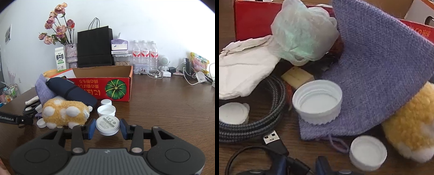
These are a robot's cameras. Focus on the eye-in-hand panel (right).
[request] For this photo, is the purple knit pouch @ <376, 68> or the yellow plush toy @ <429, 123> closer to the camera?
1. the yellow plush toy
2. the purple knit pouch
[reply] 1.
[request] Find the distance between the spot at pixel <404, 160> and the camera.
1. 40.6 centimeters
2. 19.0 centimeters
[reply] 2.
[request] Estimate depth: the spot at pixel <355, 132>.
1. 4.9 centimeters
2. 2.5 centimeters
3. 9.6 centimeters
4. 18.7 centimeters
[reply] 4.
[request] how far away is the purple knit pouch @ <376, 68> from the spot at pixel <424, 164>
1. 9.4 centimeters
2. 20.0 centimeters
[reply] 1.
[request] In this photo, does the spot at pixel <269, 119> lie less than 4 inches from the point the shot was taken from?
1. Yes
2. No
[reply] 2.
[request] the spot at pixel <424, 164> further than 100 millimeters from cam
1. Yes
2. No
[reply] 1.
